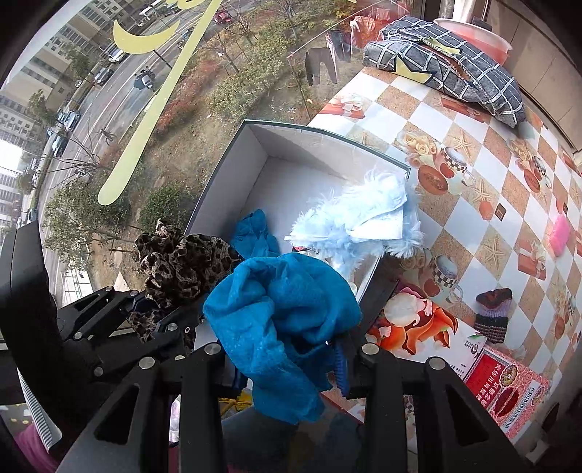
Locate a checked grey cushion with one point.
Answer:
(447, 62)

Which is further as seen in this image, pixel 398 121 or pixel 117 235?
pixel 117 235

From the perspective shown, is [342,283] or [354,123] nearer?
[342,283]

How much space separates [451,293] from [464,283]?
0.084ft

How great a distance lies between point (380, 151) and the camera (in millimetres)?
294

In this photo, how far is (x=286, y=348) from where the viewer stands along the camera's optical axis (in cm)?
8.4

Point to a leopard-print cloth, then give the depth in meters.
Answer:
(182, 262), 0.148 meters

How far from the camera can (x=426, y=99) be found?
0.920 feet

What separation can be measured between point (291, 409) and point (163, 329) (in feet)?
0.321

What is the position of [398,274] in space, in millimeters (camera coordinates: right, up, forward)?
(139, -33, 273)

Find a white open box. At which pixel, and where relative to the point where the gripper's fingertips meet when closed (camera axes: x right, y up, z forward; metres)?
(287, 171), offset (-0.009, 0.152, 0.192)

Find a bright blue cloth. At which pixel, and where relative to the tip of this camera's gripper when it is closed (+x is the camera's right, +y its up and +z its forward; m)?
(284, 313), offset (-0.005, 0.010, -0.041)

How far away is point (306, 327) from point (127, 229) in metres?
2.060

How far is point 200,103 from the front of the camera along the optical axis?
5.146ft

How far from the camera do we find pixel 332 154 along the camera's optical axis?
0.828 ft

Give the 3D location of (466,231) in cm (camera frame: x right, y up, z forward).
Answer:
(24.8, 2.4, 25.2)

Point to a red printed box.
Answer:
[509, 389]

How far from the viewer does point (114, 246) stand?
1570mm

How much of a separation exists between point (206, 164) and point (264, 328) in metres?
1.614

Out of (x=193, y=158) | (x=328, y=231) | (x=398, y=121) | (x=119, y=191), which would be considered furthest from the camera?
(x=193, y=158)

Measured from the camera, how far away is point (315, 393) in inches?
3.24

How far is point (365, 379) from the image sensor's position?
0.067m
